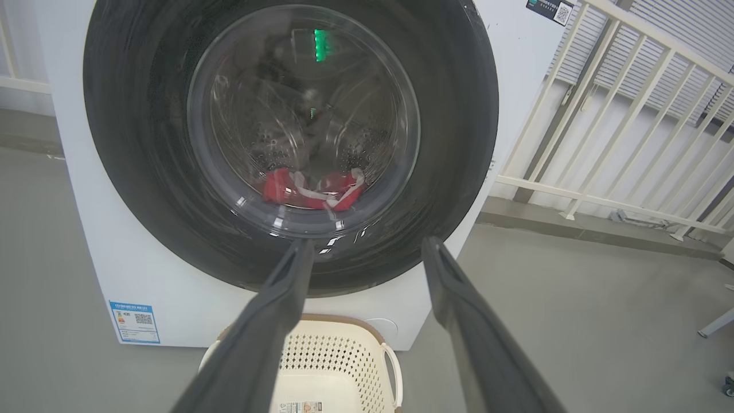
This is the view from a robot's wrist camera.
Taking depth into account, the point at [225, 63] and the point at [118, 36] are 10.8 cm apart.
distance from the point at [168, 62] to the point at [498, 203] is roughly 170.0 cm
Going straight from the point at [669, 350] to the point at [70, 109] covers 169.2 cm.
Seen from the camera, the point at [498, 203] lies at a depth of 166.5 cm.
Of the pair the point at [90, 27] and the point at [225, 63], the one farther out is the point at [225, 63].
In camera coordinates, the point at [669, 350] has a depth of 94.4 cm.
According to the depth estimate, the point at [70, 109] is 30.7 cm from the camera.
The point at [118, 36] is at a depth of 25.8 cm.
